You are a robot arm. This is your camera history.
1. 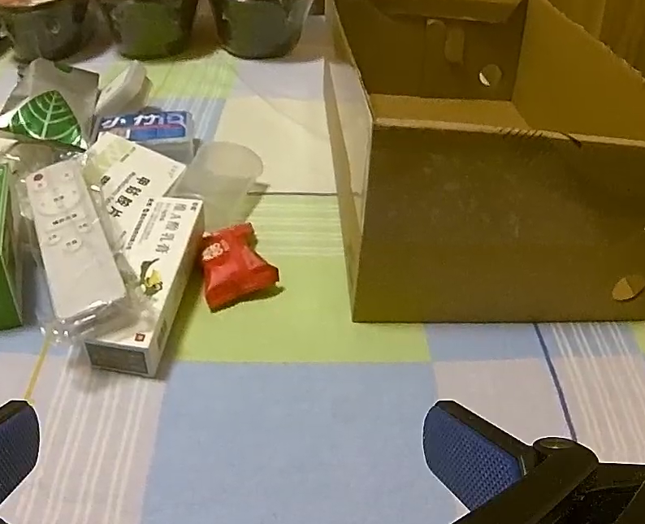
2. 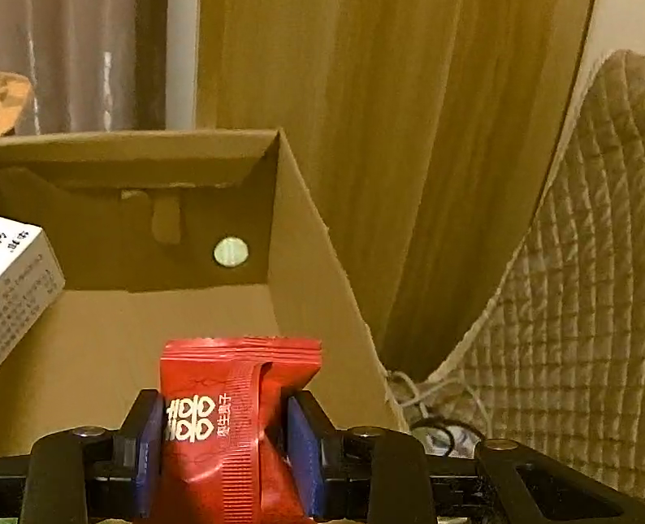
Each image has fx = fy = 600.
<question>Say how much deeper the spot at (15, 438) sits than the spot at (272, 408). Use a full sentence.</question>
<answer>The spot at (15, 438) sits deeper in the scene than the spot at (272, 408), by 0.182 m.</answer>
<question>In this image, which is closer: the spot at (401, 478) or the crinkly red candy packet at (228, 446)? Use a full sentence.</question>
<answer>Between the spot at (401, 478) and the crinkly red candy packet at (228, 446), the one that comes first in depth is the spot at (401, 478).</answer>
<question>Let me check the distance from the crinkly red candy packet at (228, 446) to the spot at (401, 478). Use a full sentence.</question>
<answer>The crinkly red candy packet at (228, 446) and the spot at (401, 478) sit about 0.055 m from each other.</answer>
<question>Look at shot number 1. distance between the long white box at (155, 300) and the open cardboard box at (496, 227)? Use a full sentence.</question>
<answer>Measured point to point, the long white box at (155, 300) and the open cardboard box at (496, 227) are 0.191 m apart.</answer>
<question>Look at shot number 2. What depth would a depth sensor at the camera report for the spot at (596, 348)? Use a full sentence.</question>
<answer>The distance from the camera to the spot at (596, 348) comes out to 0.637 m.</answer>
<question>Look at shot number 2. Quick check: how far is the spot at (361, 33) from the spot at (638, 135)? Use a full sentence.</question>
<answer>The estimated distance from the spot at (638, 135) to the spot at (361, 33) is 0.331 m.</answer>
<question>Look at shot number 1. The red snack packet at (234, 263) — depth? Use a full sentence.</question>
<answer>The camera depth at the red snack packet at (234, 263) is 0.370 m.</answer>
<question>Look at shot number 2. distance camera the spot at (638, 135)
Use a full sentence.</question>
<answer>Looking through the camera, the spot at (638, 135) is about 0.594 m away.</answer>
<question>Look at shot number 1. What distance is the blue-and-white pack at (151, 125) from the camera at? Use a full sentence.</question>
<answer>Along the camera's viewing axis, the blue-and-white pack at (151, 125) is 0.483 m out.</answer>
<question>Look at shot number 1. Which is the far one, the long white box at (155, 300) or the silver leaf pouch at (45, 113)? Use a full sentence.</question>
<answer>Measured from the camera, the farther of the long white box at (155, 300) and the silver leaf pouch at (45, 113) is the silver leaf pouch.</answer>
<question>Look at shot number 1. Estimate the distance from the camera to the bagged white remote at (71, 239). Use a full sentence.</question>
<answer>The distance from the camera to the bagged white remote at (71, 239) comes out to 0.329 m.</answer>
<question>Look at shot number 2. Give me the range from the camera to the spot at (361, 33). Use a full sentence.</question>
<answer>Seen from the camera, the spot at (361, 33) lies at a depth of 0.659 m.</answer>
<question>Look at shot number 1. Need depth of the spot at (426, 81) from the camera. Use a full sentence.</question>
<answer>The spot at (426, 81) appears at a camera distance of 0.611 m.</answer>
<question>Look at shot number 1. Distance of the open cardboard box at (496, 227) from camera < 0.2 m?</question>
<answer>No</answer>
